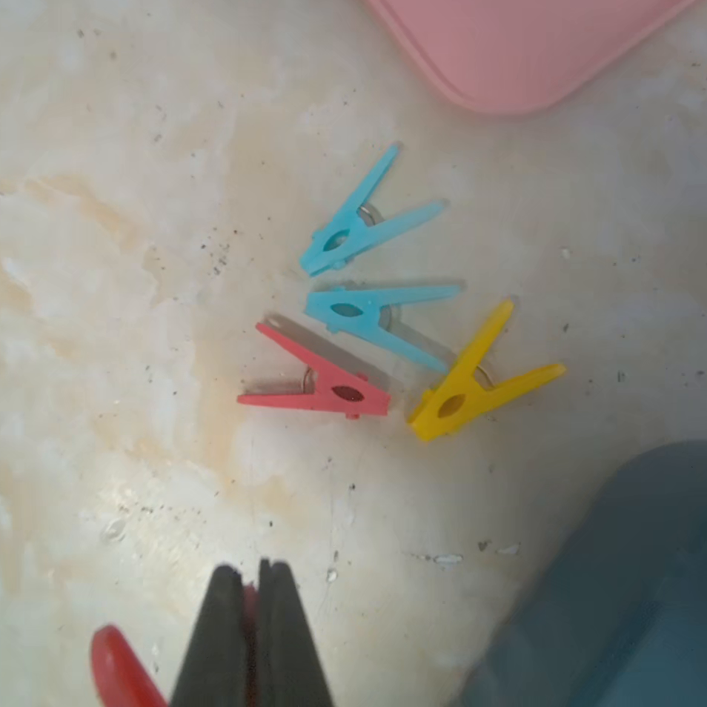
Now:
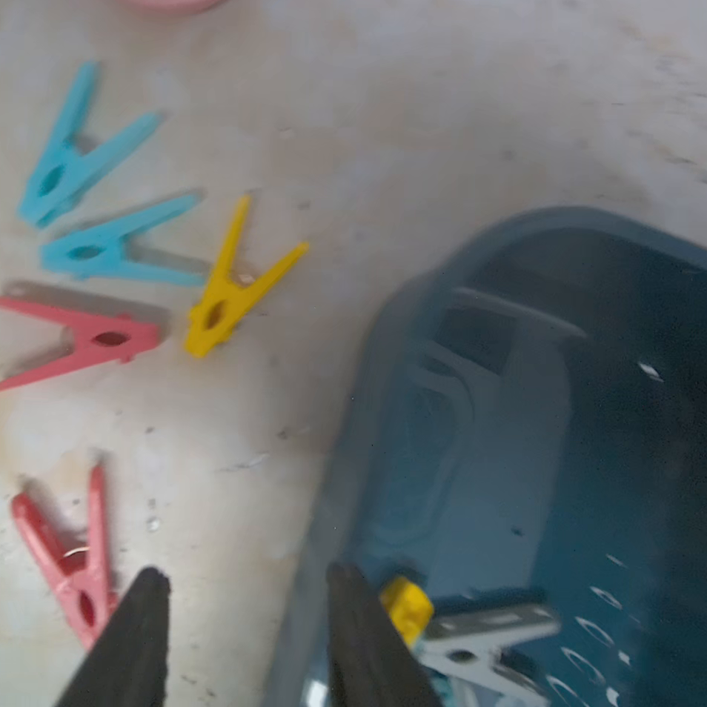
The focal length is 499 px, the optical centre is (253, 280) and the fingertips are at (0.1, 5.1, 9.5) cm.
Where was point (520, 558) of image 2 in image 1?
out of view
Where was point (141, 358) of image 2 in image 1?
[366, 419]
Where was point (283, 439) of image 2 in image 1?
[480, 549]
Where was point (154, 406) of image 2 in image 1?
[363, 467]
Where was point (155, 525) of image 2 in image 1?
[332, 576]
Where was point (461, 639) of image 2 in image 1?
out of view
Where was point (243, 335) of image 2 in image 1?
[468, 433]
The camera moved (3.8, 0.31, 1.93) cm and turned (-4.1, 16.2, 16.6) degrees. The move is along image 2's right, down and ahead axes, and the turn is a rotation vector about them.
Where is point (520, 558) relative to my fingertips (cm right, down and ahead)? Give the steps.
In image 1: out of view, so can't triangulate
Depth by eye ≈ 19.4 cm
Right of the camera ≈ 10.4 cm
Down from the camera ≈ 10.1 cm
From the fingertips = (right, down, depth) − fingertips = (10.4, 10.1, 19.4) − (0.1, 5.1, 9.5) = (10.3, 5.0, 9.9) cm
Would closing now pinch that exact spot? no
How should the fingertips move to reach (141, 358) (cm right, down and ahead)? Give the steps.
In image 1: (366, 419)
Lens distortion: small
Without the rotation = (366, 419) rotated by (4.1, -16.2, -16.6) degrees = (252, 361)
Shift in x = 252 − 141 = 111 px
Pixels from centre = 252 − 253 = -1 px
Depth = (focal length × move right − pixels from centre × move ahead) ÷ shift = (499 × 3.8 − (-1) × 1.93) ÷ 111 = (1896.2 − (-1.93)) ÷ 111 = 1898.13 ÷ 111 = 17.1 cm
Right of the camera ≈ -3.8 cm
Down from the camera ≈ 2.5 cm
From the fingertips = (right, down, depth) − fingertips = (-3.8, 2.5, 17.1) − (0.1, 5.1, 9.5) = (-3.9, -2.6, 7.6) cm
Would closing now pinch that exact spot? no
